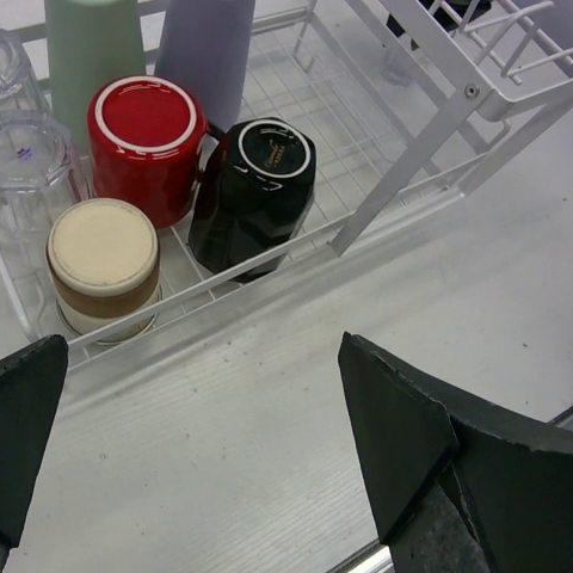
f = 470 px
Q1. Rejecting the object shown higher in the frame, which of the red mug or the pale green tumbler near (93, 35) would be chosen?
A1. the red mug

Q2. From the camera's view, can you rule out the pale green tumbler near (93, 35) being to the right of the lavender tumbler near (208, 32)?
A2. yes

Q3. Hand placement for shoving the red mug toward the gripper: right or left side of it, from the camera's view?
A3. left

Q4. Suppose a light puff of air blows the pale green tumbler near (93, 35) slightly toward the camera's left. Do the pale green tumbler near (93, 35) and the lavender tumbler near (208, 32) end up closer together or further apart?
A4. further apart

